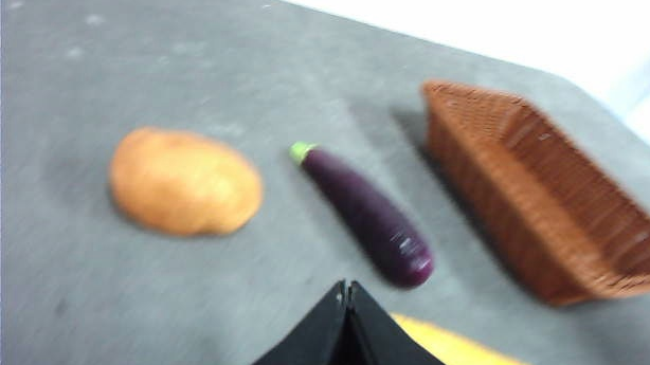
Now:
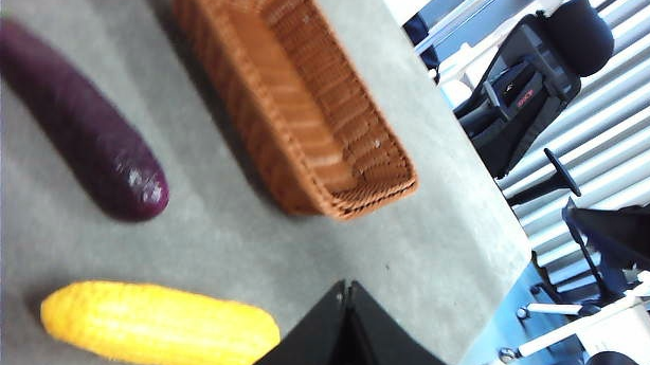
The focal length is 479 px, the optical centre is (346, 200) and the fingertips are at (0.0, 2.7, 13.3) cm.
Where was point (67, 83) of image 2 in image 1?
[358, 183]
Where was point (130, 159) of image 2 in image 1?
[402, 232]
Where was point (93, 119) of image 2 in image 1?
[376, 205]
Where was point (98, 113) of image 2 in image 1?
[379, 202]
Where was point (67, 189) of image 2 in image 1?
[357, 262]
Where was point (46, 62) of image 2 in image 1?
[344, 172]
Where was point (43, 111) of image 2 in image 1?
[342, 204]
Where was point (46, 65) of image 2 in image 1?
[344, 173]
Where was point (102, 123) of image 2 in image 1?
[382, 207]
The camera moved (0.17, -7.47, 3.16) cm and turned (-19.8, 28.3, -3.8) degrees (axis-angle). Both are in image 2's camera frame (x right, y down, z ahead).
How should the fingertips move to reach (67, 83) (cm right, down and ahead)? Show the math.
Match in image 1: (358, 183)
Lens distortion: small
Corrected for the turn = (358, 183) rotated by (19.8, -28.3, 3.8) degrees = (99, -18)
Disparity in y = -18 - 83 = -101 px
Pixels from centre = -18 - 200 = -218 px
Depth = (focal length * move down - pixels from centre * move ahead) / disparity = (479 * (-7.47) - (-218) * 3.16) / (-101) = (-3578.13 - (-688.88)) / (-101) = -2889.25 / (-101) = 28.6 cm
Right of the camera: about -16.5 cm
Down from the camera: about -7.0 cm
Offset = (right, down, depth) - fingertips = (-16.5, -7.0, 28.6) - (0.0, 2.7, 13.3) = (-16.5, -9.7, 15.3) cm
Between the fingers? no
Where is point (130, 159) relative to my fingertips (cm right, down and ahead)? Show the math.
Match in image 1: (402, 232)
Lens distortion: small
Corrected for the turn = (402, 232) rotated by (19.8, -28.3, 3.8) degrees = (154, 51)
Disparity in y = 51 - 159 = -108 px
Pixels from centre = 51 - 200 = -149 px
Depth = (focal length * move down - pixels from centre * move ahead) / disparity = (479 * (-7.47) - (-149) * 3.16) / (-108) = (-3578.13 - (-470.84)) / (-108) = -3107.29 / (-108) = 28.8 cm
Right of the camera = (x - centre x) * depth / focal length = (130 - 346) * 28.8 / 479 = -13.0 cm
Down from the camera = (y - centre y) * depth / focal length = (159 - 200) * 28.8 / 479 = -2.5 cm
Offset = (right, down, depth) - fingertips = (-13.0, -2.5, 28.8) - (0.0, 2.7, 13.3) = (-13.0, -5.2, 15.5) cm
Between the fingers? no
